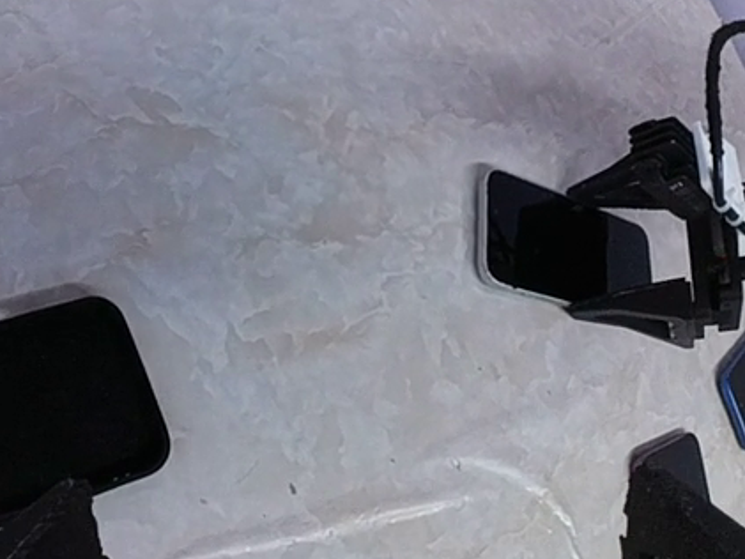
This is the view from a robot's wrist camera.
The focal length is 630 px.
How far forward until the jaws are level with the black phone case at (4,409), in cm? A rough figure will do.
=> around 9 cm
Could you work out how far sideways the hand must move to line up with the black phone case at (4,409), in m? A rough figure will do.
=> 0.14 m to the left
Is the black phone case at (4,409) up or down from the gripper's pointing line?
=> down
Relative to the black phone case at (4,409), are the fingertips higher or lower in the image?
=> lower
